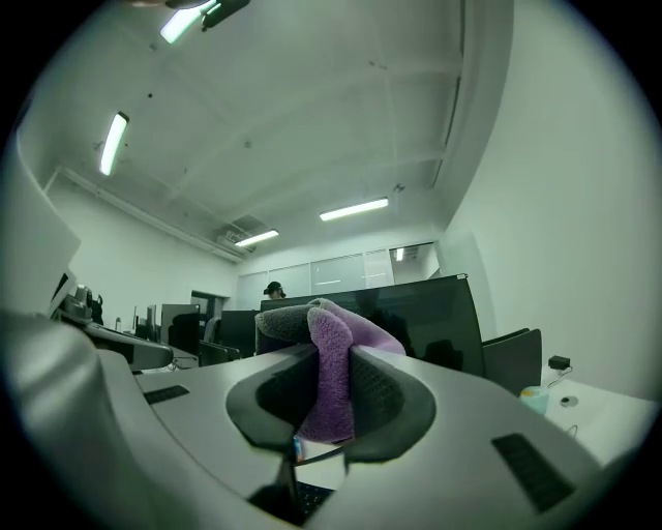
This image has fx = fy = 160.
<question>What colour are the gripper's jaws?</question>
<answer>Black or dark grey</answer>
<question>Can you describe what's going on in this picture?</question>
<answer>A gripper holds a soft purple and grey cloth in a white-walled office with desks, dark monitors and ceiling lights.</answer>
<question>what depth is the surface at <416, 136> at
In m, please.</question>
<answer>2.13 m</answer>
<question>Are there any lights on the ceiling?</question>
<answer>Yes, several long bright ones</answer>
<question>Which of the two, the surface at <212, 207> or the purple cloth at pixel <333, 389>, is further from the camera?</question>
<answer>the surface at <212, 207></answer>
